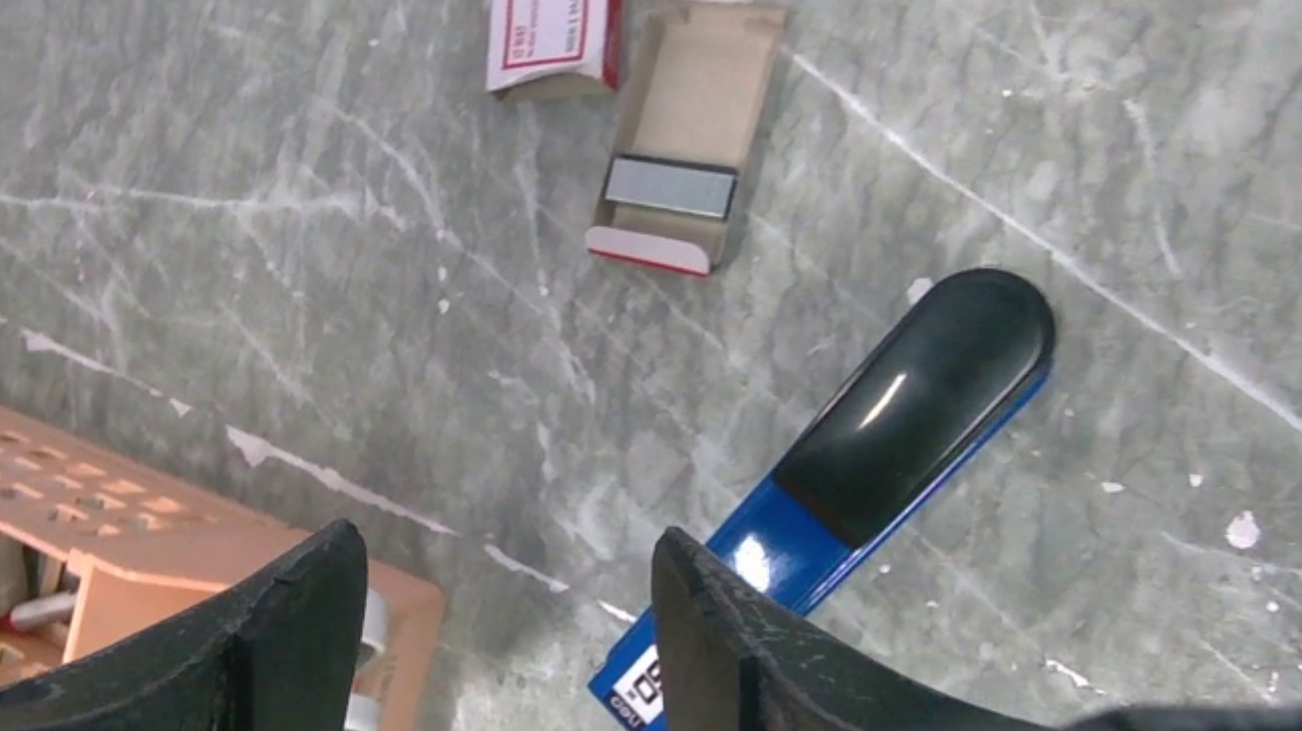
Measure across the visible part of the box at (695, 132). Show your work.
Real span: about 4.0 cm
Edge pixels: (619, 113), (749, 146)
Span in the image = sqrt((749 - 619)^2 + (146 - 113)^2) = 134 px
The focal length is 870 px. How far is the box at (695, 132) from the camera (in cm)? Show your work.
Distance from the camera = focal length * real span / span in the image = 870 * 4.0 / 134 = 26.0 cm
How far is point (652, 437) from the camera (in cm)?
26.0
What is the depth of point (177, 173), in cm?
33.0
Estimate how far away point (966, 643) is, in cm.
22.8
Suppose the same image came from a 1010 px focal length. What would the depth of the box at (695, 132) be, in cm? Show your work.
Distance from the camera = focal length * real span / span in the image = 1010 * 4.0 / 134 = 30.1 cm
